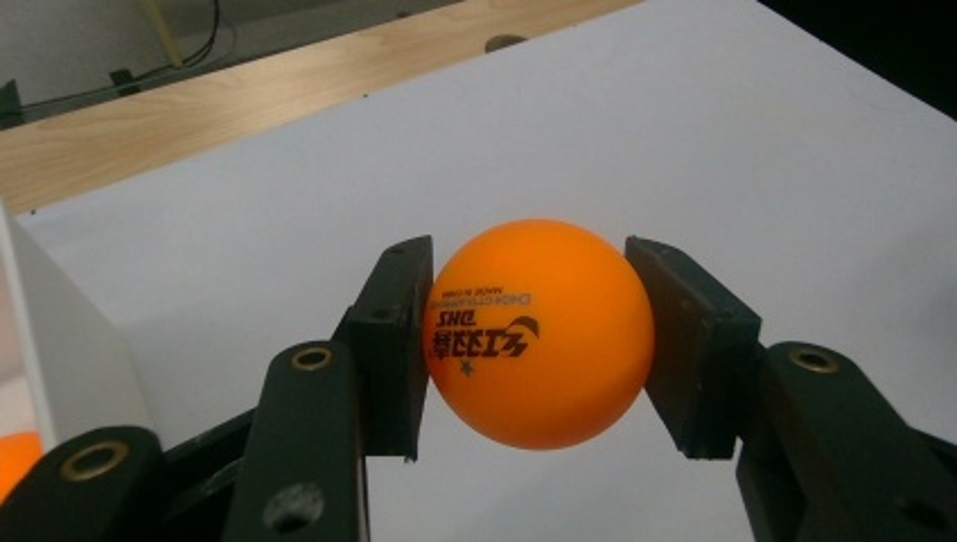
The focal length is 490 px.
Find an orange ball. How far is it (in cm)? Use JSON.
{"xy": [540, 326], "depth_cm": 7.9}
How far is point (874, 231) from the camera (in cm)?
31.9
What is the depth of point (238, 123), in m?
0.348
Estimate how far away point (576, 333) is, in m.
0.079
